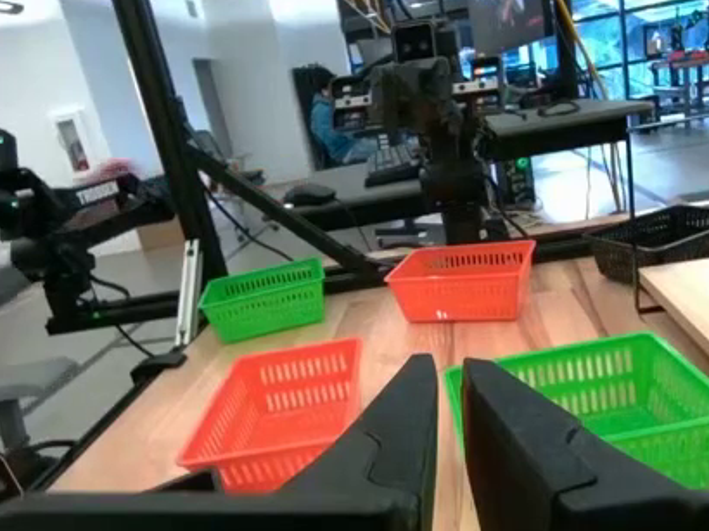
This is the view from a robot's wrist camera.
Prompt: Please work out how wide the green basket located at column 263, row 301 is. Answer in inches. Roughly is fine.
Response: It measures about 6 inches.

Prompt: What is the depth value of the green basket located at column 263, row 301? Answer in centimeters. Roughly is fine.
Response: Depth: 67 centimeters.

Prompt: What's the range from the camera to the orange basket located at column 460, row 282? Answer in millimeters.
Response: About 584 millimeters.

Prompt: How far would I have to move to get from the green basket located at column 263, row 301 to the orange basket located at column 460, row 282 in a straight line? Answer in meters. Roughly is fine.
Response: Roughly 0.24 meters.

